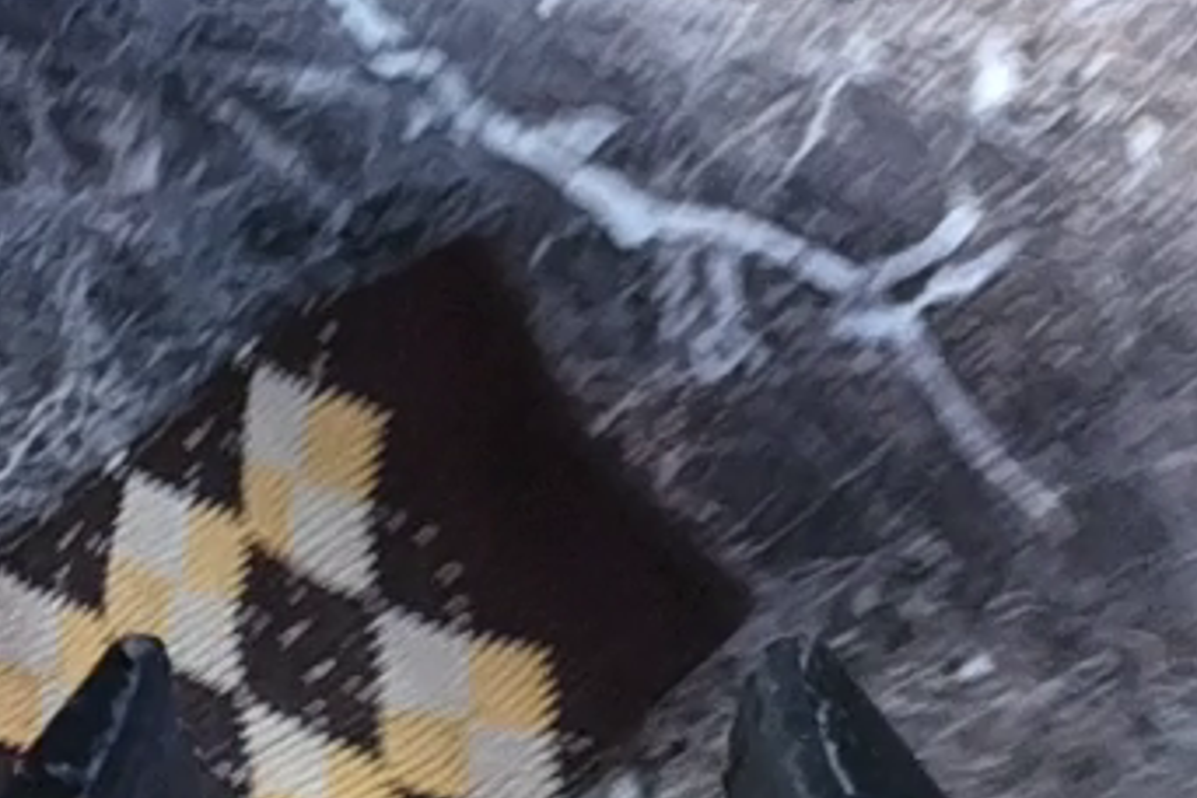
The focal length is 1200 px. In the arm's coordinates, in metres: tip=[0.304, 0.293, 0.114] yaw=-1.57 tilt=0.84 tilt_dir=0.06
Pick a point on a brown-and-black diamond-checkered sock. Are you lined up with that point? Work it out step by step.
Brown-and-black diamond-checkered sock: pixel (414, 600)
Going straight down, the gripper lands at: (508, 645)
Error right in the picture ≈ -0.013 m
Error up in the picture ≈ 0.006 m
Picture right, in the arm's axes = (cos(yaw), sin(yaw)) = (cos(-1.57), sin(-1.57)) = (0.001, -1.000)
Picture up, in the arm's axes = (-sin(yaw), cos(yaw)) = (1.000, 0.001)
Move = error right · picture right + error up · picture up = -0.013 · (0.001, -1.000) + 0.006 · (1.000, 0.001) = (0.006, 0.013) m
Goal = tip + move = (0.304, 0.293) + (0.006, 0.013) = (0.310, 0.306) m
Length of the move = √(0.006² + 0.013²) = 0.014 m
Lined up (within 0.02 m)? 0.014 < 0.02, so yes
